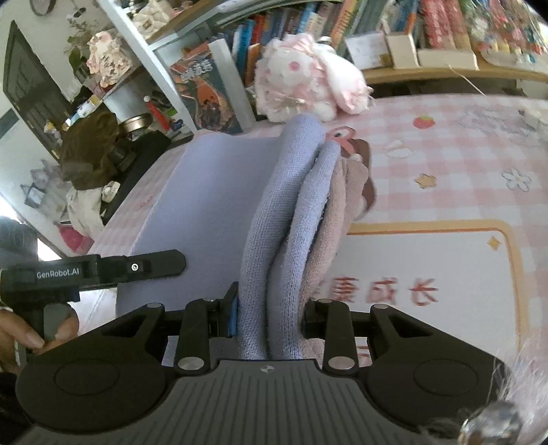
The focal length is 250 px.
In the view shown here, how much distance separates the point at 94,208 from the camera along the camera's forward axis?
2.232 ft

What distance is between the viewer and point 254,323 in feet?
0.334

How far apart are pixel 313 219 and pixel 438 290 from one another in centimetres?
15.2

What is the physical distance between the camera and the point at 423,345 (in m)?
0.057

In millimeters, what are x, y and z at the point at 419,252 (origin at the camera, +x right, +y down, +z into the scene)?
(143, 23, 205)

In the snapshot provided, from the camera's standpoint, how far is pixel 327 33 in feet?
1.351

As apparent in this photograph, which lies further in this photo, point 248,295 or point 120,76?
point 120,76

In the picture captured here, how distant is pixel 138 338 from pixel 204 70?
1.877ft

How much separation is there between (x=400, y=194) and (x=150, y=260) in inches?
9.99

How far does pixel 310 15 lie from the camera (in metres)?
0.388

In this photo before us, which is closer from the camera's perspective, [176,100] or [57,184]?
[176,100]

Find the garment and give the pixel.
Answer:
(212, 205)

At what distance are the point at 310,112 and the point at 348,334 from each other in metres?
0.425

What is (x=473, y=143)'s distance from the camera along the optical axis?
9.56 inches

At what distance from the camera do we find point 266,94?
1.527 feet

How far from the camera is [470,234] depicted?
0.185 metres

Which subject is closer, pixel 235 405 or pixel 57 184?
pixel 235 405

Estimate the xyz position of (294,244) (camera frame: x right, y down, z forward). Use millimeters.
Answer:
(12, 7, 103)
